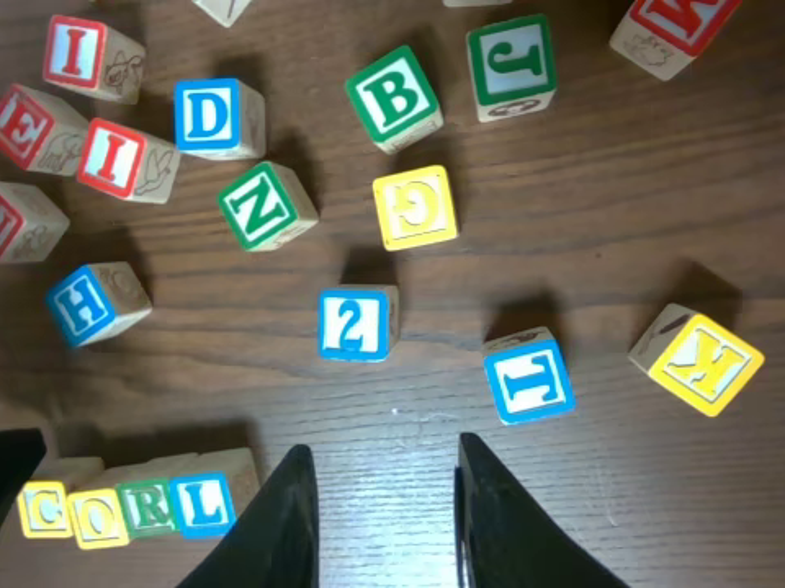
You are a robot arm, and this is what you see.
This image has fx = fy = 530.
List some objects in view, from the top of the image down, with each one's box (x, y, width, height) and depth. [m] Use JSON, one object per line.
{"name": "red letter block", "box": [610, 0, 132, 80], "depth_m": 0.191}
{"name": "green letter block", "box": [468, 15, 90, 107], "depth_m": 0.202}
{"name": "red letter block", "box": [43, 15, 103, 90], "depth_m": 0.237}
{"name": "green letter block", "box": [345, 46, 98, 108], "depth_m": 0.212}
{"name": "blue letter block", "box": [175, 78, 90, 82], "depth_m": 0.228}
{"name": "red letter block", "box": [77, 119, 105, 85], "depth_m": 0.238}
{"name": "green letter block", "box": [219, 162, 100, 90], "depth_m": 0.227}
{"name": "yellow letter block", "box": [373, 165, 85, 87], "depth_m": 0.214}
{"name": "blue letter block", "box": [47, 266, 69, 80], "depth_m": 0.250}
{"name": "yellow letter block", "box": [649, 314, 115, 102], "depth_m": 0.198}
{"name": "blue letter block", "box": [484, 330, 92, 95], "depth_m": 0.211}
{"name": "blue letter block", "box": [170, 472, 66, 67], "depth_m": 0.247}
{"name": "green letter block", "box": [116, 479, 62, 60], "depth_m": 0.253}
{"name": "yellow letter block", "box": [69, 488, 60, 62], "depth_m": 0.259}

